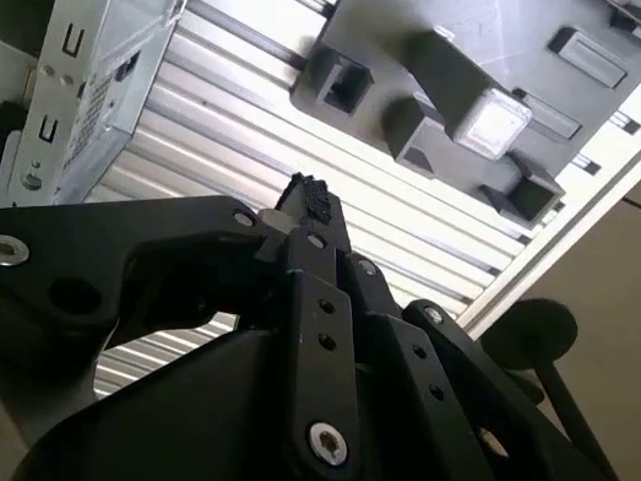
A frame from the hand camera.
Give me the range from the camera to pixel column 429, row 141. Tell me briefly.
It's about 368 mm away.
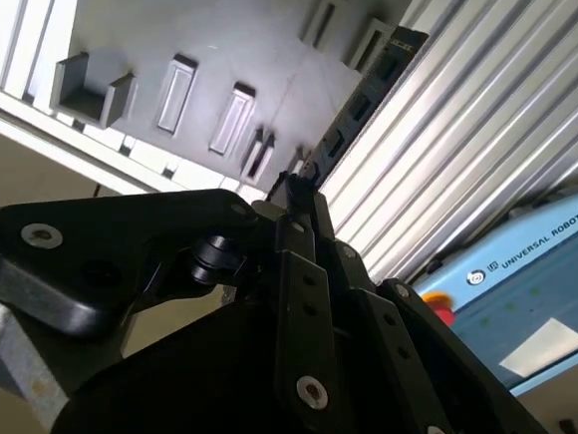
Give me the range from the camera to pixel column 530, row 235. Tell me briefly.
It's about 342 mm away.
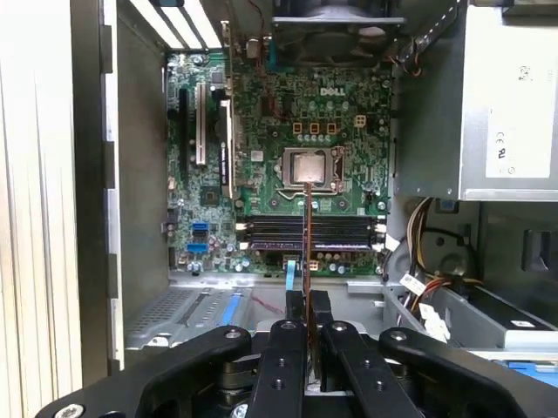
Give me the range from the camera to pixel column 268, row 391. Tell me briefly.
It's about 77 mm away.
